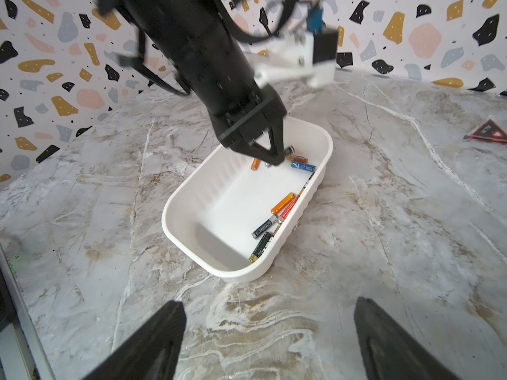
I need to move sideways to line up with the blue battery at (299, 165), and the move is 1.8 inches right.
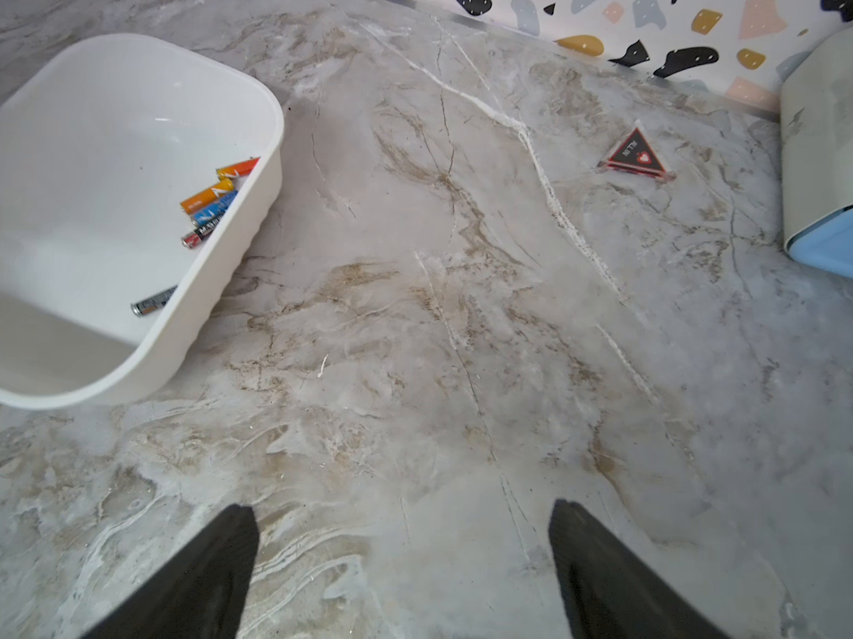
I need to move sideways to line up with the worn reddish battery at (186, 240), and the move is 7.2 inches left.
